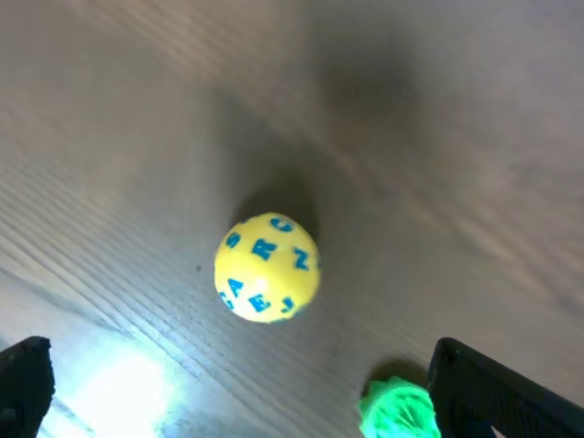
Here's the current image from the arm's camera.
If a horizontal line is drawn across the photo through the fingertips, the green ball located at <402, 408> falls below it.
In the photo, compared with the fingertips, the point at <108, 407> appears lower.
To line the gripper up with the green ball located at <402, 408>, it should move 10.7 cm right and 14.6 cm down.
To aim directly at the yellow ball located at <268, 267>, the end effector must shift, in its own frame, down.
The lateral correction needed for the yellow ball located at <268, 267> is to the right.
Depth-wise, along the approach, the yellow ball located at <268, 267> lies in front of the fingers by 11.4 cm.
